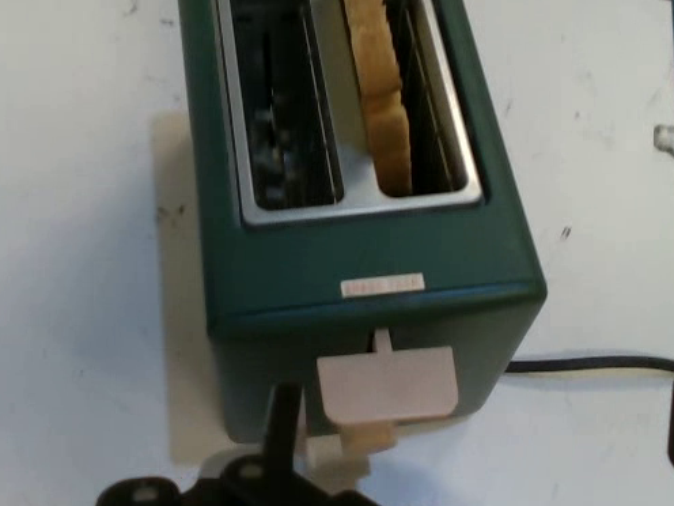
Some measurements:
Input: Guess how far point (x=438, y=187) is from the lens.
Output: 35.8 cm
Input: Need the farther of point (x=409, y=195) and point (x=163, y=325) from the camera.
Output: point (x=163, y=325)
Input: Find how much deeper point (x=602, y=57) is than point (x=457, y=15) in this image.
Output: 20.0 cm
Input: Estimate how far from the lens point (x=281, y=12) is.
Output: 40.2 cm
Input: What distance is there between point (x=457, y=15) and point (x=409, y=195)?
Output: 8.4 cm
